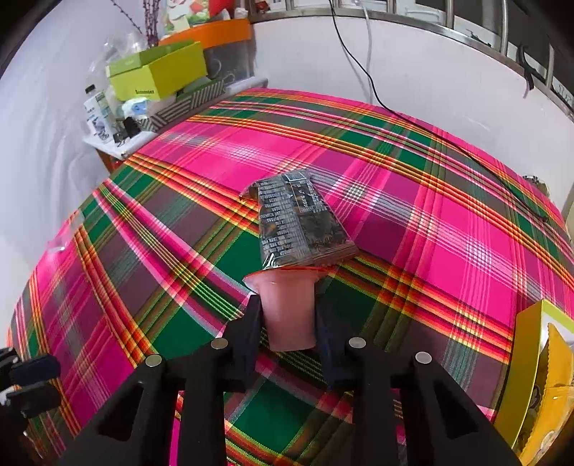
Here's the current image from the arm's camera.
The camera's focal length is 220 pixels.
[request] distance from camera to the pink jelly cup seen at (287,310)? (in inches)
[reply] 4.2
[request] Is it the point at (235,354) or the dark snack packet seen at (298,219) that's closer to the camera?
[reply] point at (235,354)
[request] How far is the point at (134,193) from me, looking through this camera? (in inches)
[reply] 8.8
